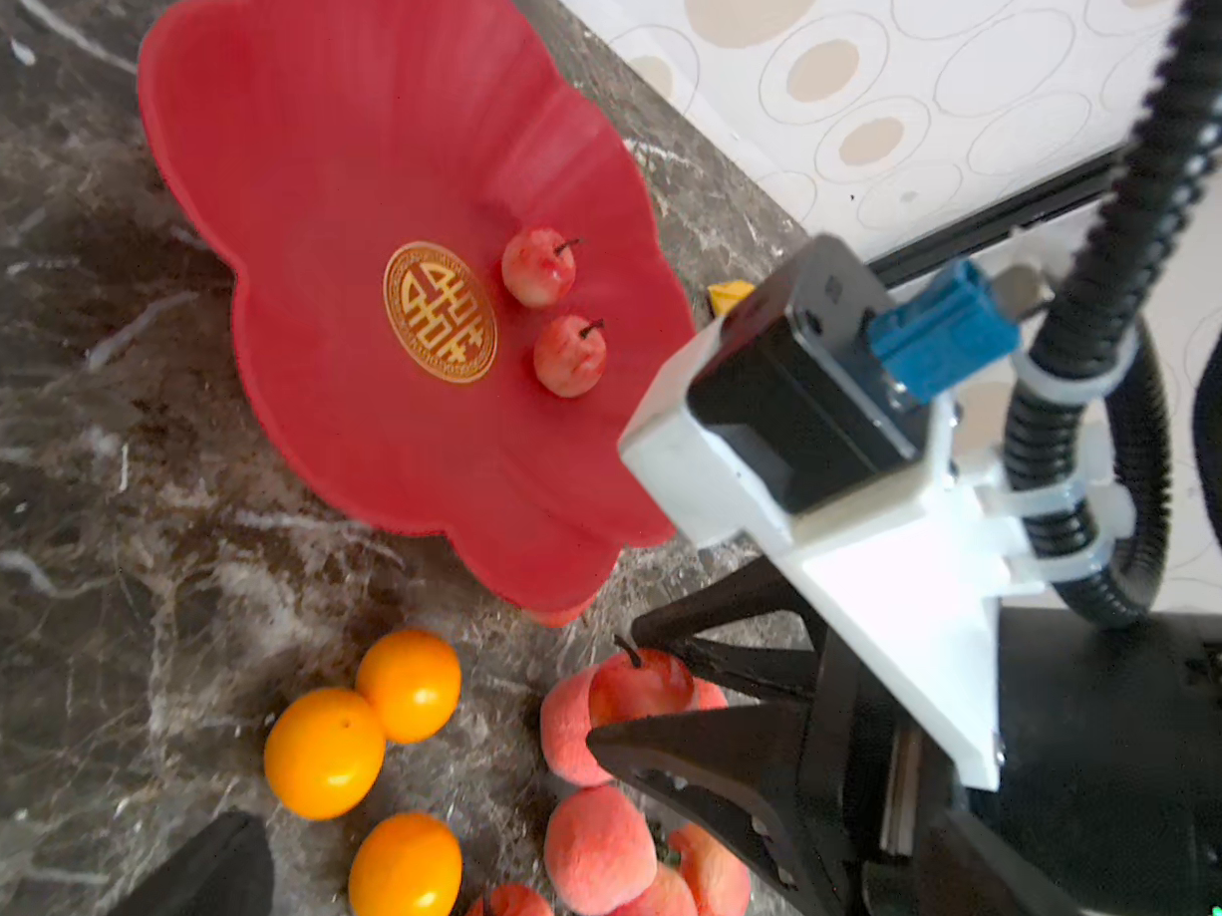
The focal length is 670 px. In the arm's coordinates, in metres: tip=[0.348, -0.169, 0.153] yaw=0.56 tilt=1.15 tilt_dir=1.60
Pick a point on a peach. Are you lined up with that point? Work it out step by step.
Peach: at (597, 852)
Where the gripper would land, going straight down: (198, 826)
Offset right in the image ~ 0.127 m
Offset up in the image ~ -0.010 m
Image right, in the arm's axes = (cos(yaw), sin(yaw)) = (cos(0.56), sin(0.56)) = (0.847, 0.531)
Image up, in the arm's axes = (-sin(yaw), cos(yaw)) = (-0.531, 0.847)
Move = offset right * image right + offset up * image up = 0.127 * (0.847, 0.531) + (-0.010) * (-0.531, 0.847) = (0.113, 0.059) m
New position = tip + move = (0.348, -0.169) + (0.113, 0.059) = (0.461, -0.110) m
Length of the move = sqrt(0.113**2 + 0.059**2) = 0.127 m
Lined up (within 0.02 m)? 0.127 >= 0.02, so no
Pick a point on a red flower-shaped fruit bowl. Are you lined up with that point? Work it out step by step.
Red flower-shaped fruit bowl: at (372, 130)
Where the gripper would land, going straight down: (198, 826)
Offset right in the image ~ 0.007 m
Offset up in the image ~ 0.247 m
Image right, in the arm's axes = (cos(yaw), sin(yaw)) = (cos(0.56), sin(0.56)) = (0.847, 0.531)
Image up, in the arm's axes = (-sin(yaw), cos(yaw)) = (-0.531, 0.847)
Move = offset right * image right + offset up * image up = 0.007 * (0.847, 0.531) + 0.247 * (-0.531, 0.847) = (-0.125, 0.213) m
New position = tip + move = (0.348, -0.169) + (-0.125, 0.213) = (0.223, 0.044) m
Length of the move = sqrt((-0.125)**2 + 0.213**2) = 0.247 m
Lined up (within 0.02 m)? 0.247 >= 0.02, so no
